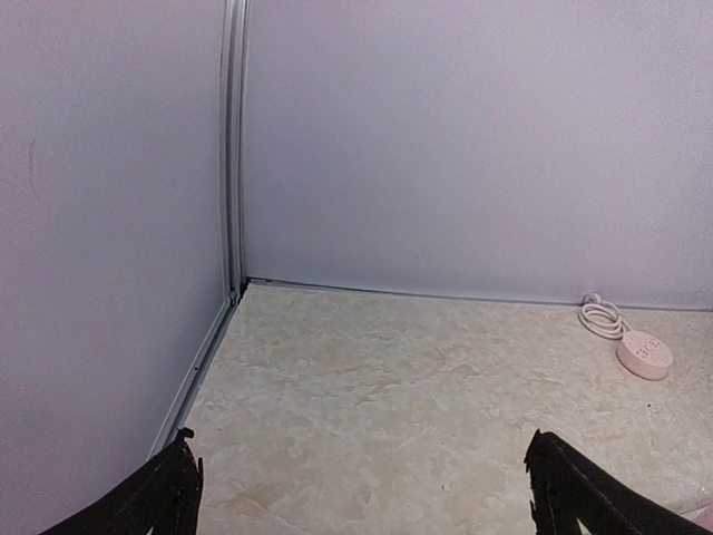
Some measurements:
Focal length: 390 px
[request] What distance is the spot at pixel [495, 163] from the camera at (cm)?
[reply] 60cm
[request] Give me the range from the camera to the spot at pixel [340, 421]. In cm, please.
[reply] 41cm
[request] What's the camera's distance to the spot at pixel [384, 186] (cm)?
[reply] 62cm
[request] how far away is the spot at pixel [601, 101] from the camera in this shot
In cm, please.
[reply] 55cm
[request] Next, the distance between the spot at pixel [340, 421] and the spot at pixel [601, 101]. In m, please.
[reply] 0.65m
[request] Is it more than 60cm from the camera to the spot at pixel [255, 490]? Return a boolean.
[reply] false
